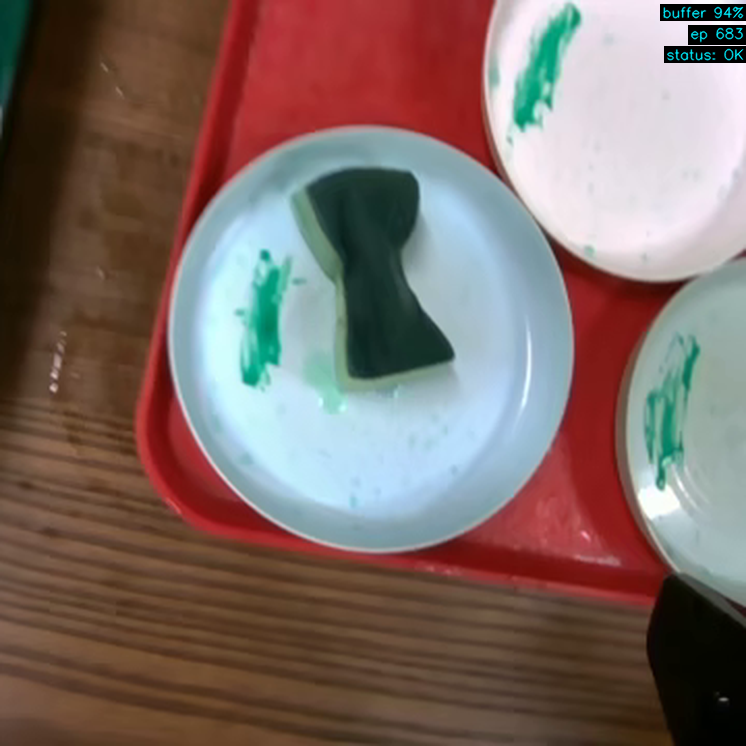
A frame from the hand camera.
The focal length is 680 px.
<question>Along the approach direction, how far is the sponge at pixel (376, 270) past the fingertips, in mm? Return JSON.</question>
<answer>{"estimate_mm": 198}</answer>
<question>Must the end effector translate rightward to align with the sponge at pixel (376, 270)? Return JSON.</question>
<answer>{"estimate": true}</answer>
